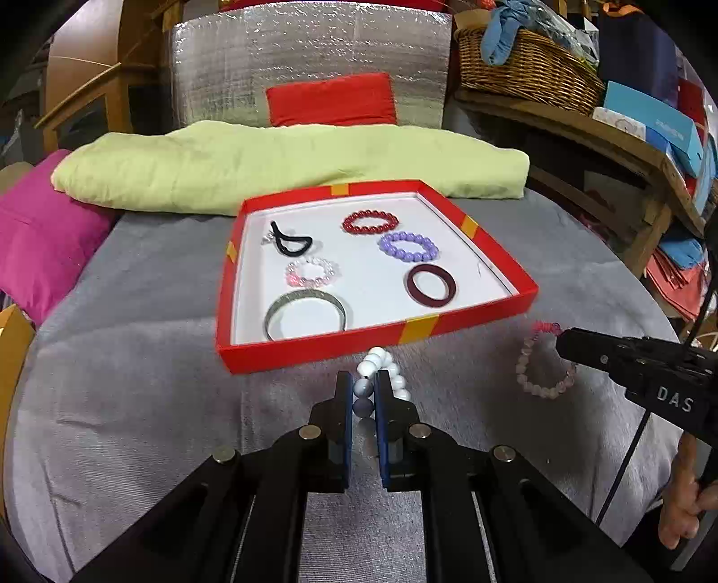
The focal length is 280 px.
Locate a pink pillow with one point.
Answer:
[41, 242]

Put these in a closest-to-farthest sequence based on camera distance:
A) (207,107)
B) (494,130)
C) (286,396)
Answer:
(286,396)
(207,107)
(494,130)

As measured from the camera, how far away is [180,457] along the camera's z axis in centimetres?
12.8

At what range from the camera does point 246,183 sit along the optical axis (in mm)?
331

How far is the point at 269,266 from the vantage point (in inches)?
10.40

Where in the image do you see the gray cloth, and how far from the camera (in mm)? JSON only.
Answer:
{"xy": [135, 381], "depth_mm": 162}

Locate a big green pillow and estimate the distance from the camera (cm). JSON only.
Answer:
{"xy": [287, 166], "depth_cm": 35.3}

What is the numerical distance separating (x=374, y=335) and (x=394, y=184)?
0.936ft

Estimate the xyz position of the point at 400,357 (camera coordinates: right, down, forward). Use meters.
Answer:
(0.030, 0.035, 0.192)

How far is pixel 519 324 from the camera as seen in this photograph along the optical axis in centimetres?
21.7

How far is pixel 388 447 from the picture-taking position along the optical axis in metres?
0.07

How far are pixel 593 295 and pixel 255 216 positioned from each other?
0.47 metres

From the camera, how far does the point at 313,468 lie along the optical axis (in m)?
0.07

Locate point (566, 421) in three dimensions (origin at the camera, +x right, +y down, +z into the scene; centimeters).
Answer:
(15.3, 8.4, 14.7)

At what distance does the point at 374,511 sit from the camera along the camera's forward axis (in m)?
0.12

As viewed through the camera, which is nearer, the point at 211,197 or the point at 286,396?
the point at 286,396

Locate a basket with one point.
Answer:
(525, 67)

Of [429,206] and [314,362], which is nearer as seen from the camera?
[314,362]

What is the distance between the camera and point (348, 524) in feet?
0.37

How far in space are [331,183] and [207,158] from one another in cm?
19.4

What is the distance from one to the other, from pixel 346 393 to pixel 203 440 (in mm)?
114
